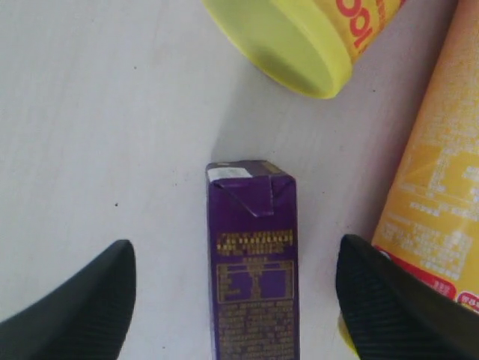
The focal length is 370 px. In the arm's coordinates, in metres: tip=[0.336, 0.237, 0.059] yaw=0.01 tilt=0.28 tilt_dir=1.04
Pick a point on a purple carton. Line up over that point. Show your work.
Purple carton: pixel (251, 195)
Where the gripper would land: (231, 250)
Gap right in the picture ≈ 0.006 m
Gap up in the picture ≈ 0.020 m
Picture right, in the arm's axes = (cos(yaw), sin(yaw)) = (cos(0.01), sin(0.01)) = (1.000, 0.010)
Picture up, in the arm's axes = (-sin(yaw), cos(yaw)) = (-0.010, 1.000)
Move = gap right × picture right + gap up × picture up = 0.006 × (1.000, 0.010) + 0.020 × (-0.010, 1.000) = (0.006, 0.020) m
Target = tip + move = (0.336, 0.237) + (0.006, 0.020) = (0.342, 0.257) m
Distance to move = √(0.006² + 0.020²) = 0.021 m
Already lined up (within 0.02 m)? 0.021 ≥ 0.02, so no
